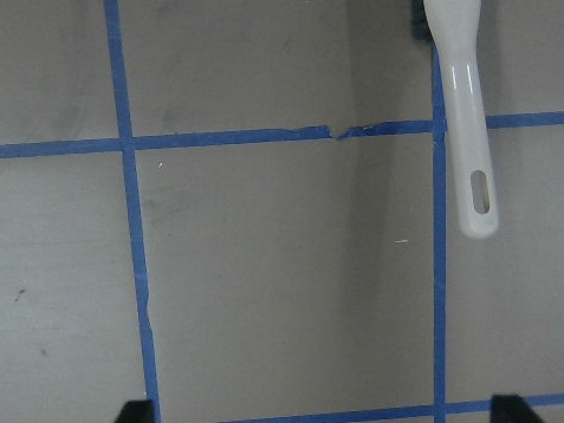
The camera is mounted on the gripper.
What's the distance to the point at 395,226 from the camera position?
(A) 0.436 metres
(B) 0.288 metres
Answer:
(A) 0.436 metres
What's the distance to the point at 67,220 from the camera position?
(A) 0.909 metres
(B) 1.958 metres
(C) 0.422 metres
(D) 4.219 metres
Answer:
(C) 0.422 metres
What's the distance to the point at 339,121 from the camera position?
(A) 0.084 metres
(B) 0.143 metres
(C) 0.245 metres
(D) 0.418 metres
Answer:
(D) 0.418 metres
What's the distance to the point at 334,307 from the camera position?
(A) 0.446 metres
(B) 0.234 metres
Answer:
(A) 0.446 metres
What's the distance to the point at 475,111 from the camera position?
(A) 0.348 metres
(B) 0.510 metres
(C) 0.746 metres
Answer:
(A) 0.348 metres
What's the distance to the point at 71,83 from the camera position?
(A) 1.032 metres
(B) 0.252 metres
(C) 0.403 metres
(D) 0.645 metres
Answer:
(C) 0.403 metres
